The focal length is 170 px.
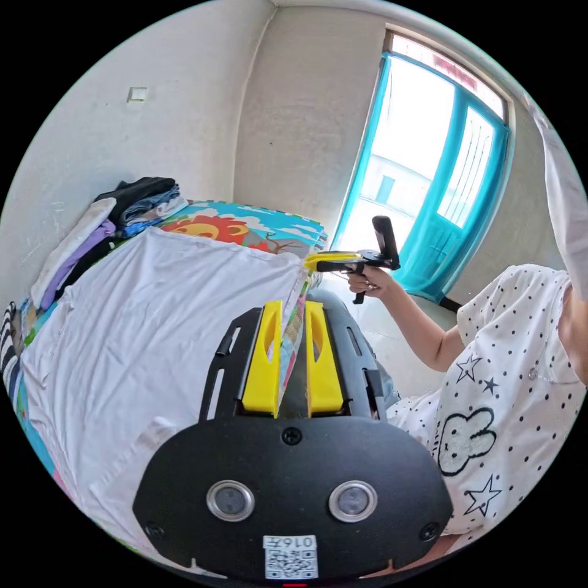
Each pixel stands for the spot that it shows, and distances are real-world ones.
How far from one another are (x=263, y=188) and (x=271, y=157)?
1.053 ft

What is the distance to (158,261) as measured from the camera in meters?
0.39

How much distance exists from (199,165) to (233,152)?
18.76 inches

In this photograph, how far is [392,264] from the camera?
12.80 inches

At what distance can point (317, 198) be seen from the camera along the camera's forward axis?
1402 mm

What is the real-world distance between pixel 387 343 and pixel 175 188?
1785mm

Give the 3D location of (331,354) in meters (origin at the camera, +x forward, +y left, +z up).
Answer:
(0.081, -0.017, -0.027)

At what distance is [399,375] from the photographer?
1.15 m

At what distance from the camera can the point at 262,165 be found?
1313 mm

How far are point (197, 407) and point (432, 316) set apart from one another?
2.37 meters

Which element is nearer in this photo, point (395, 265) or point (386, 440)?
point (386, 440)

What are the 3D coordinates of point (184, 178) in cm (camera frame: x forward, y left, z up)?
(91.3, 83.2, 89.7)

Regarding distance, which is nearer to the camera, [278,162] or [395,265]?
[395,265]

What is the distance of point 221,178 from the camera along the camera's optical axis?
1293 mm

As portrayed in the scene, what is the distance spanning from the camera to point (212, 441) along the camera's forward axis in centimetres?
4.1

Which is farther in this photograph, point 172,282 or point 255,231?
point 255,231

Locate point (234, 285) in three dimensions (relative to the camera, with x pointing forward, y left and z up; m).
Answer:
(0.364, 0.138, 0.034)

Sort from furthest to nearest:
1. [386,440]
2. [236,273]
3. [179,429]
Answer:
1. [236,273]
2. [179,429]
3. [386,440]

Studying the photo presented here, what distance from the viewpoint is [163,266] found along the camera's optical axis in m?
0.38

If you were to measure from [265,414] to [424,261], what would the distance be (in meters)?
2.28

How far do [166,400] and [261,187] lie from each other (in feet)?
5.95

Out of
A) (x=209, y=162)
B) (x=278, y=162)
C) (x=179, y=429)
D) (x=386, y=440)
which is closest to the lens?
(x=386, y=440)

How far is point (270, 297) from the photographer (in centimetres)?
35.7
